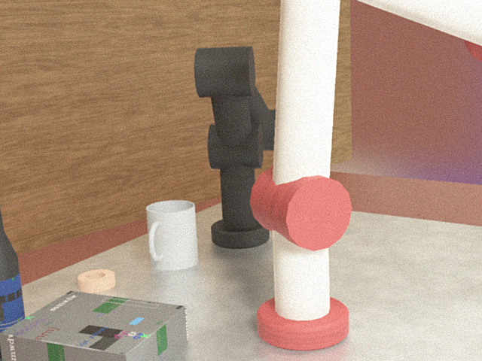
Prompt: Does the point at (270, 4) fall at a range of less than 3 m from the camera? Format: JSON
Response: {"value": false}

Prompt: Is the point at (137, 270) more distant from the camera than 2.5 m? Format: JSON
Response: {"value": false}

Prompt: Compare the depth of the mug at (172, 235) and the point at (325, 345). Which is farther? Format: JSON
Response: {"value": "mug at (172, 235)"}

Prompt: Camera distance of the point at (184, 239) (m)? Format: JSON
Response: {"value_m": 1.37}

